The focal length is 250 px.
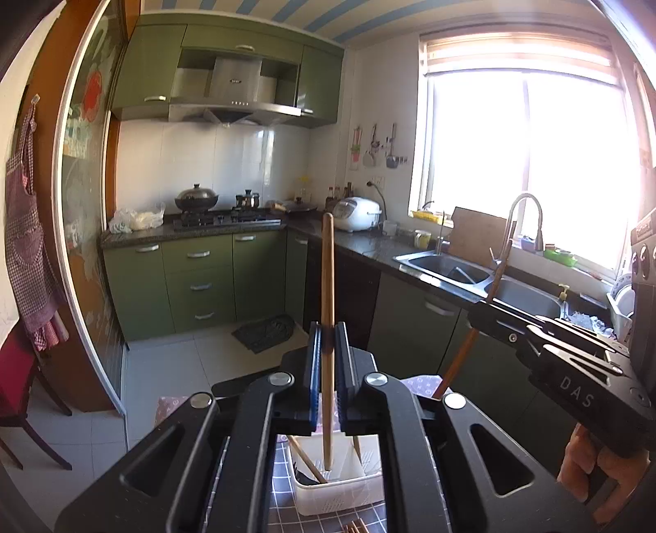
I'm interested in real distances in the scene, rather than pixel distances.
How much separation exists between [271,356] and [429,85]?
214.4cm

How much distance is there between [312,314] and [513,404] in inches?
50.78

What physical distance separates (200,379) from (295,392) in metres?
1.534

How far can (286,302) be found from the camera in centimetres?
194.1

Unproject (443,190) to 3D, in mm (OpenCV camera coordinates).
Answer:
(744, -491, 1417)

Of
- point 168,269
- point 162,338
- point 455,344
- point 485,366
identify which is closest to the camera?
point 485,366

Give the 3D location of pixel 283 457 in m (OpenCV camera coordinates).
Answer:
(-0.067, 0.298, 0.312)

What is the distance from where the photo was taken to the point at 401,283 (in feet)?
3.238

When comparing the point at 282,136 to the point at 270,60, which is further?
the point at 282,136

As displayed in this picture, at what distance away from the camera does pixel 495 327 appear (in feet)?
0.406

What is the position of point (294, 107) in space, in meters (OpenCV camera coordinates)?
(-0.231, -1.212, 1.607)

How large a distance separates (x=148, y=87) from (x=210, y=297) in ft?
4.933

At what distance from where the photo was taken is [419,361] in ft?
3.120

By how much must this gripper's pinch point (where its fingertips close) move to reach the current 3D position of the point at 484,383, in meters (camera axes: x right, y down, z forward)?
(0.562, 0.372, 0.564)

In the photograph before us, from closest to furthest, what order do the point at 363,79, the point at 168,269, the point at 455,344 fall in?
1. the point at 455,344
2. the point at 168,269
3. the point at 363,79

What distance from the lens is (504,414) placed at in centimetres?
61.6

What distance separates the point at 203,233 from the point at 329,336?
151.7 centimetres

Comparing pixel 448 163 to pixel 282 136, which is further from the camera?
pixel 282 136

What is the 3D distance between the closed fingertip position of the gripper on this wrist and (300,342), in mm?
1691

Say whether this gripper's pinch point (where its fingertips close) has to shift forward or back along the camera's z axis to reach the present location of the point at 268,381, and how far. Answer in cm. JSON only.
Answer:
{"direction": "back", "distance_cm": 5.5}

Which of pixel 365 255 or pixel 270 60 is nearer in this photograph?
pixel 365 255

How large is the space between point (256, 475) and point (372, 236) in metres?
1.538

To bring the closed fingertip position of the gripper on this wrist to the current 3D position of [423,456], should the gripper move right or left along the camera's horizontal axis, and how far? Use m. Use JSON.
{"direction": "right", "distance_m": 0.024}

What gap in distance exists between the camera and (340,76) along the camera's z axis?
168.6cm

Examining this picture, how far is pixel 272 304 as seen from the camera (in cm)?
189.1

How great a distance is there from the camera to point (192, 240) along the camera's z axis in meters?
1.383

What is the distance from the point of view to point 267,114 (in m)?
1.536
